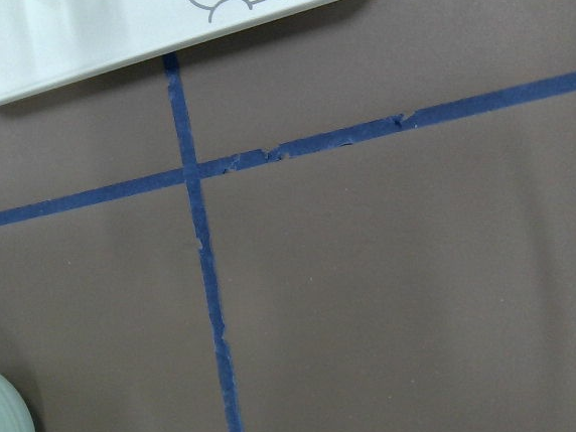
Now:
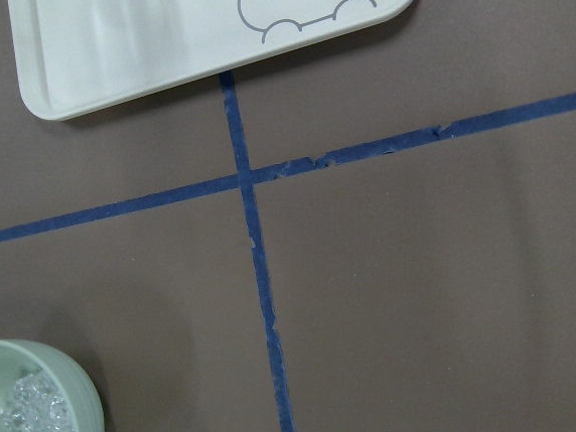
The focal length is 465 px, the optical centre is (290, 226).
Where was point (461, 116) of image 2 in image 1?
[425, 104]
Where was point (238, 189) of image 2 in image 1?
[183, 185]
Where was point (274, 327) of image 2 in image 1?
[223, 337]
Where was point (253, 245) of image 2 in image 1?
[200, 246]
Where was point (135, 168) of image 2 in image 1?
[71, 162]
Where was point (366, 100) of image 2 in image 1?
[322, 86]
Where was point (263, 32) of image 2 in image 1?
[210, 10]
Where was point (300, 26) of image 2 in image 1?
[251, 4]
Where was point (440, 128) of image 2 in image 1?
[402, 117]
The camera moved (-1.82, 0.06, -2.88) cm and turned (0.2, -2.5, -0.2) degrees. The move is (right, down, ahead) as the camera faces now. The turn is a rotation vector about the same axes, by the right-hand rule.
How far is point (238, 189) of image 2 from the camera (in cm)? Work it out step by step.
In image 1: (183, 185)
Lens distortion: small
Corrected for the turn = (183, 185) rotated by (-0.2, 2.5, 0.2) degrees = (204, 187)
Shift in x = 204 − 238 = -34 px
Pixels from centre = 204 − 290 = -86 px
Depth = (focal length × move right − pixels from centre × move ahead) / shift = (465 × (-1.82) − (-86) × (-2.88)) / (-34) = (-846.3 − 247.68) / (-34) = -1093.98 / (-34) = 32.2 cm
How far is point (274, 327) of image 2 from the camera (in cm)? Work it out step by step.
In image 1: (223, 337)
Lens distortion: small
Corrected for the turn = (223, 337) rotated by (-0.2, 2.5, 0.2) degrees = (243, 338)
Shift in x = 243 − 274 = -31 px
Pixels from centre = 243 − 290 = -47 px
Depth = (focal length × move right − pixels from centre × move ahead) / shift = (465 × (-1.82) − (-47) × (-2.88)) / (-31) = (-846.3 − 135.36) / (-31) = -981.66 / (-31) = 31.7 cm
